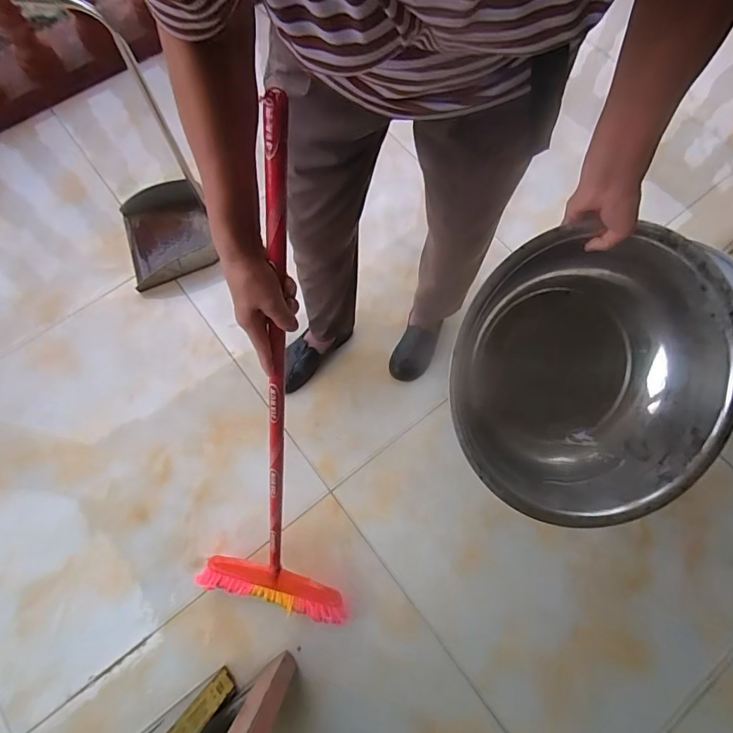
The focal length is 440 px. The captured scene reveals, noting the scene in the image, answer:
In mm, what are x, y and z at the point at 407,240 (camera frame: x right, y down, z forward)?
(106, -332, 1163)

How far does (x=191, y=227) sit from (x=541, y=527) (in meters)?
1.204

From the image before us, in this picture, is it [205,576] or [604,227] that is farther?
[205,576]

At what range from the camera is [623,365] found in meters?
0.690

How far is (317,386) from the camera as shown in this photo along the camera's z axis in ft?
3.601

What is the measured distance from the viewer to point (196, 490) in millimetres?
999

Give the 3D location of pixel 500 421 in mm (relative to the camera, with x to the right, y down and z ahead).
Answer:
(208, 87, 689)

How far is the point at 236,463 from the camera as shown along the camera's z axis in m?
1.028

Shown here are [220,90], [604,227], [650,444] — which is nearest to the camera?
[220,90]

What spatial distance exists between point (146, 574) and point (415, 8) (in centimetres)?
108.5

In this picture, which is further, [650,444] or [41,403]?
[41,403]

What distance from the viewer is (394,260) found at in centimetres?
116.9

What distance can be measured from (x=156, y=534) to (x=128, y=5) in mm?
1567

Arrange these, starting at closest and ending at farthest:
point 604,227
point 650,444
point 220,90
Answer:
point 220,90
point 604,227
point 650,444

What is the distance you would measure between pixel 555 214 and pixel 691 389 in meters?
0.778

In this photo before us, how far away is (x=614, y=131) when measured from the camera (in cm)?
44.4

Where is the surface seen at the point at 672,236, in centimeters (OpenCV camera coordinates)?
(37.3, -15.9, 54.7)

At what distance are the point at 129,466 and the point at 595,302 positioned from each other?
3.361ft

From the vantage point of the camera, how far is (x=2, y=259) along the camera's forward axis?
4.591 feet

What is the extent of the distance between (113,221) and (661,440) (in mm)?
1718

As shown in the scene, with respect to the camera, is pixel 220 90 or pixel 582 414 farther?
pixel 582 414

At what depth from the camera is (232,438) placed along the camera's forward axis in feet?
3.438

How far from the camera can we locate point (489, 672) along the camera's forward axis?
0.924m
